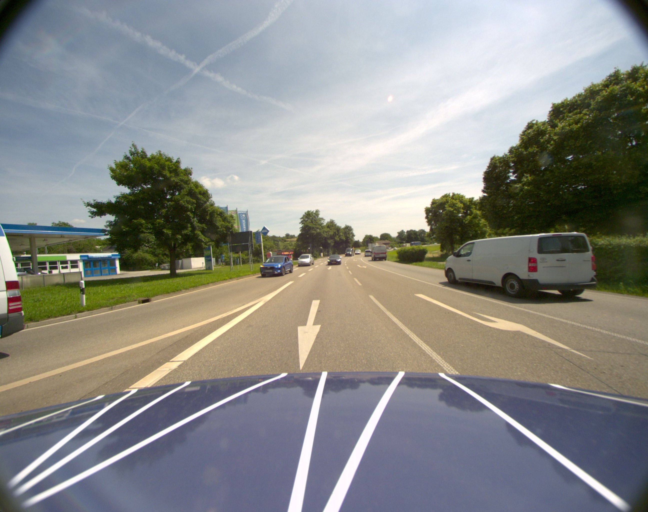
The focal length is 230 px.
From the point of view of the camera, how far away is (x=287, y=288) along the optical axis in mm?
12038

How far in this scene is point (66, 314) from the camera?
756cm

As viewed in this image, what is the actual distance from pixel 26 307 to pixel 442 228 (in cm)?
3331

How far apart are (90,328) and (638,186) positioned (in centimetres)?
2132

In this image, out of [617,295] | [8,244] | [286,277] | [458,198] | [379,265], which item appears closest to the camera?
[8,244]

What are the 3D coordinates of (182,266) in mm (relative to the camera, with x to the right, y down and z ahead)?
(-31499, 1723, 50371)

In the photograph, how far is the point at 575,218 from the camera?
423 inches

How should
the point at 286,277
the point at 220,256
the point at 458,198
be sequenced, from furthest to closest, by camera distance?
the point at 220,256 > the point at 458,198 > the point at 286,277

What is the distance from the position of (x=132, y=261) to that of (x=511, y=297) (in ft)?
246

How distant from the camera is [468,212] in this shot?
29.5 meters

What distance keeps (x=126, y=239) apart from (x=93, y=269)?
30452 mm

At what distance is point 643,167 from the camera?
8.82 meters

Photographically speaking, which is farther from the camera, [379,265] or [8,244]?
[379,265]

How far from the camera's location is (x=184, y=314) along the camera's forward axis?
297 inches

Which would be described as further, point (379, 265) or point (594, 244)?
point (379, 265)

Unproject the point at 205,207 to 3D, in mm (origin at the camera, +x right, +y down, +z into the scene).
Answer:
(-11432, -4897, 21706)

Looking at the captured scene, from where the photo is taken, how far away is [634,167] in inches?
353

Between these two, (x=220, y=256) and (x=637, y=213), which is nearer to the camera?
(x=637, y=213)

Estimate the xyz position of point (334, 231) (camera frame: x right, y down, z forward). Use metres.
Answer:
(3.31, -9.27, 78.39)

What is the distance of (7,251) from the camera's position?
420cm

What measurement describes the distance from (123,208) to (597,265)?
2651 centimetres

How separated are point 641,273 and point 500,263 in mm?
4393

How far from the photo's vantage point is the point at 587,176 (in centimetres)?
988
